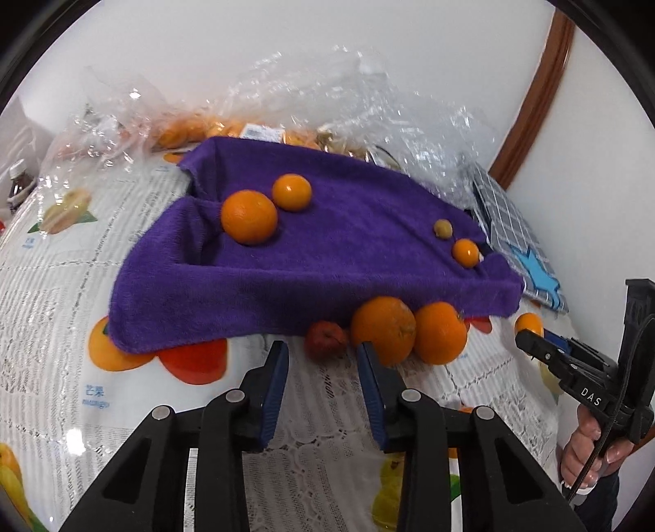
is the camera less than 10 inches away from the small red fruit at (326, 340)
Yes
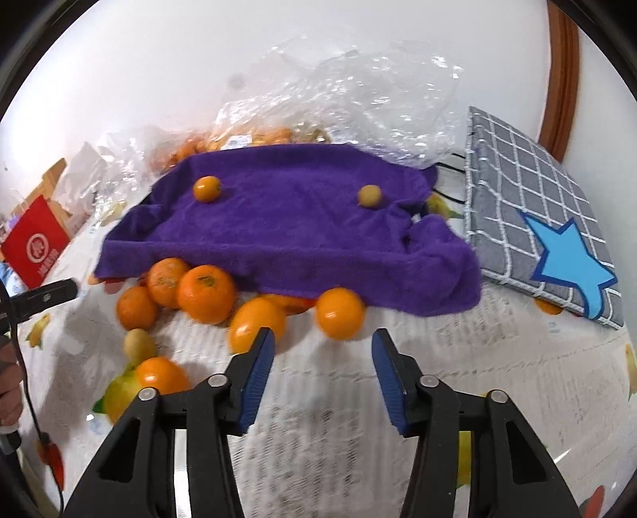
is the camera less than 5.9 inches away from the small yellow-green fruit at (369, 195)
No
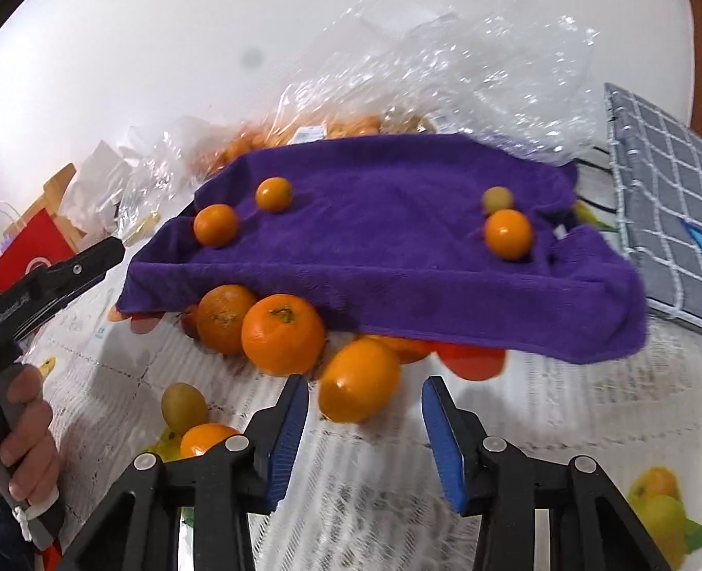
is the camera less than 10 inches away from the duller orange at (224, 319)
Yes
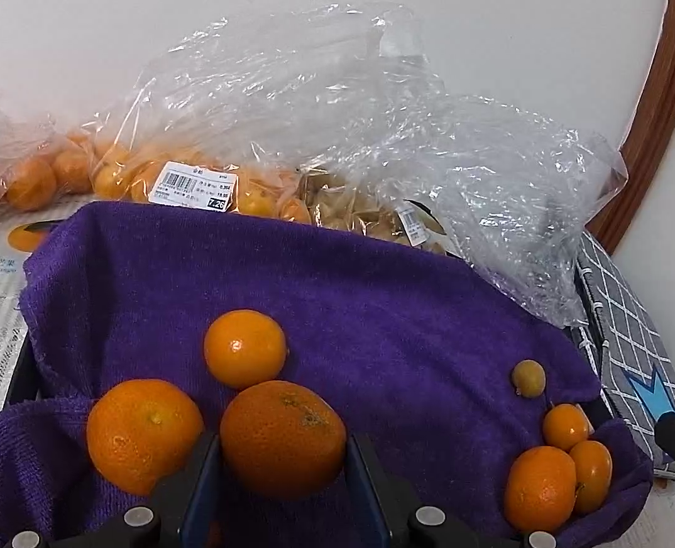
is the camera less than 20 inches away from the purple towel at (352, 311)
Yes
